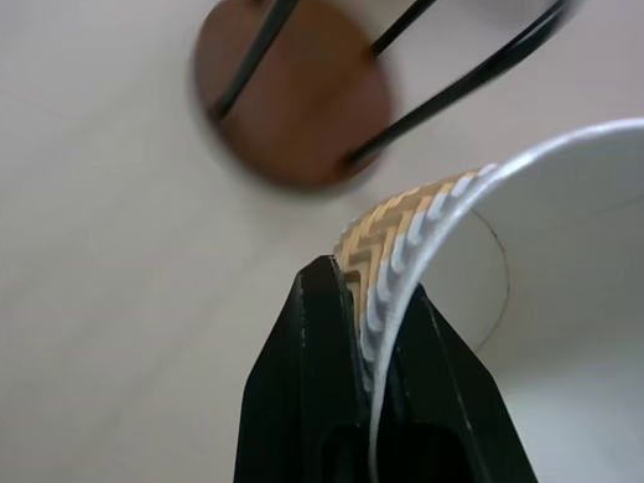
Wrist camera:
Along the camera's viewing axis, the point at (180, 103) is 22.3 centimeters out.
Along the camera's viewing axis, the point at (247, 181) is 23.2 centimeters out.
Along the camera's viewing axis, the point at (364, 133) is 25.5 centimeters out.
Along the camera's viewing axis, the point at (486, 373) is 6.6 centimeters out.
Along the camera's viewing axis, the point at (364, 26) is 26.6 centimeters out.
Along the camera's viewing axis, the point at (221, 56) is 22.5 centimeters out.
